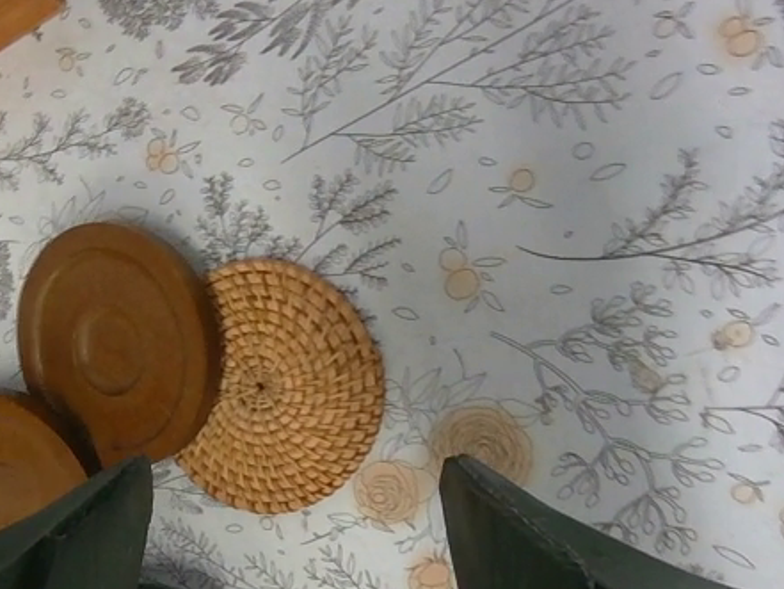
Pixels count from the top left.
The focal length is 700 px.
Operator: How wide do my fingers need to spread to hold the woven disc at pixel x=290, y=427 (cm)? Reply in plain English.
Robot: Width-wise, the woven disc at pixel x=290, y=427 comes in at 7.0 centimeters.
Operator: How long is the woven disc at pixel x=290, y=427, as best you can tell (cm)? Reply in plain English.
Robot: The longest side of the woven disc at pixel x=290, y=427 is approximately 10.3 centimeters.
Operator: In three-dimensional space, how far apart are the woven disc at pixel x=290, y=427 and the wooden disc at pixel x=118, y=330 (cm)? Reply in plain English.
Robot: From the woven disc at pixel x=290, y=427 to the wooden disc at pixel x=118, y=330 it is 8.9 centimeters.
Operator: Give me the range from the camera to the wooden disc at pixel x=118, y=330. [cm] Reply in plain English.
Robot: The wooden disc at pixel x=118, y=330 appears at a camera distance of 30.7 centimeters.
